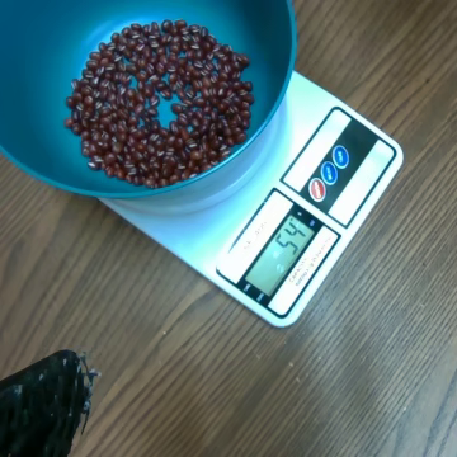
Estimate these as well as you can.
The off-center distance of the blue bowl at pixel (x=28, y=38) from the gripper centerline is 0.148 meters to the left.
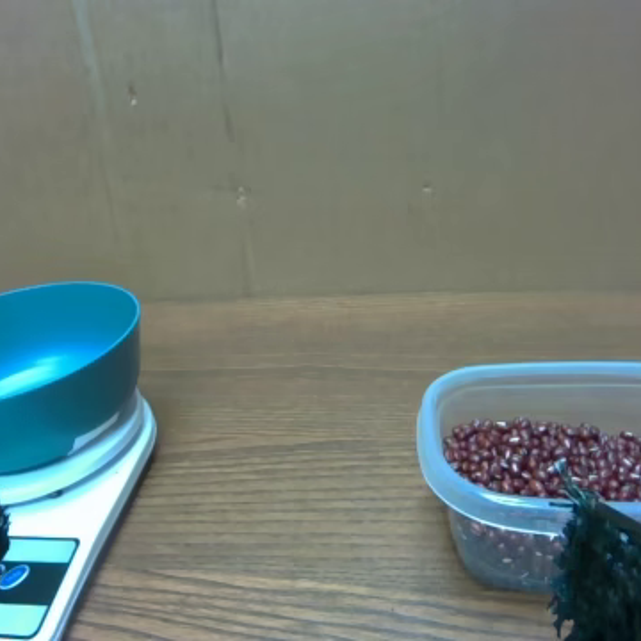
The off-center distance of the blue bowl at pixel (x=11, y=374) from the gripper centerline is 0.213 meters to the left.
